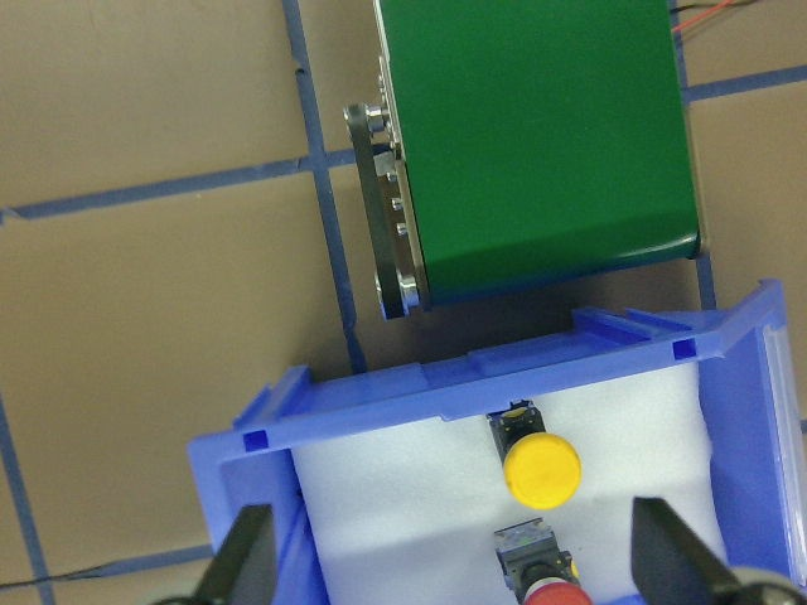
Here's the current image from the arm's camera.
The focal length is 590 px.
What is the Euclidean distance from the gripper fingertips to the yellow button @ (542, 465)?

180 millimetres

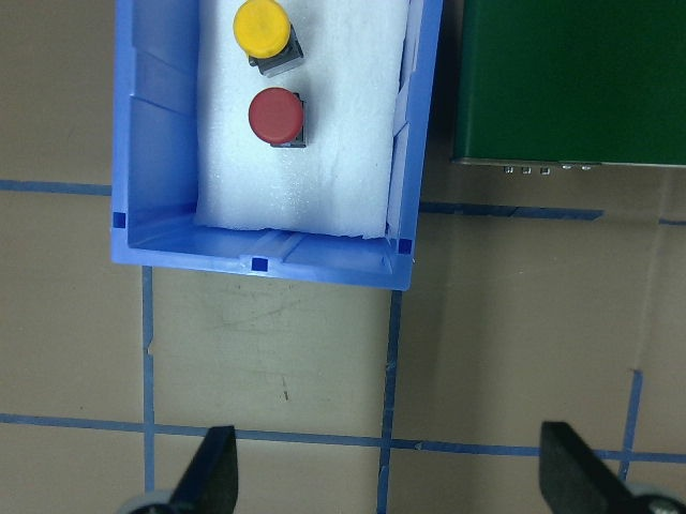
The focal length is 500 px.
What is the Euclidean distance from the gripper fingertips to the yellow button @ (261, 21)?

286 millimetres

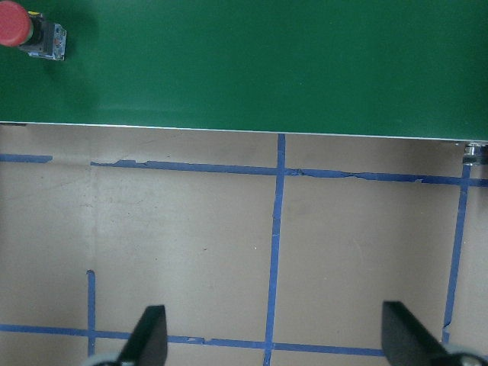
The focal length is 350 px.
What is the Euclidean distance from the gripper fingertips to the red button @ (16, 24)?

326 millimetres

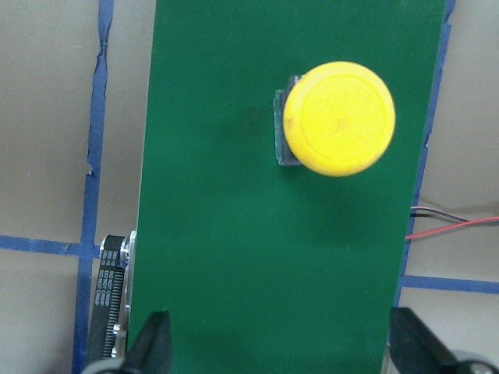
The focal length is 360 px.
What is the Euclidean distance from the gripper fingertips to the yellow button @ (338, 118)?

89 millimetres

